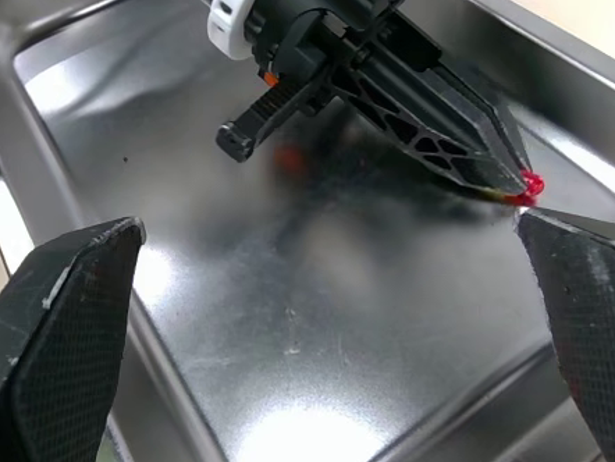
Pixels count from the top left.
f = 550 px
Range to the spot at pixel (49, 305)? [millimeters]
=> It's 65 mm away.
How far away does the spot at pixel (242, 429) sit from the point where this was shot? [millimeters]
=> I'd estimate 154 mm.
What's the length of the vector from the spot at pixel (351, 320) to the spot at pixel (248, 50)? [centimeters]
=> It's about 9.9 cm.
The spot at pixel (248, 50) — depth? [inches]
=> That's 7.4 in.
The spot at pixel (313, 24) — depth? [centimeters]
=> It's 16.1 cm away.
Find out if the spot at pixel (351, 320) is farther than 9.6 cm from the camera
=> yes
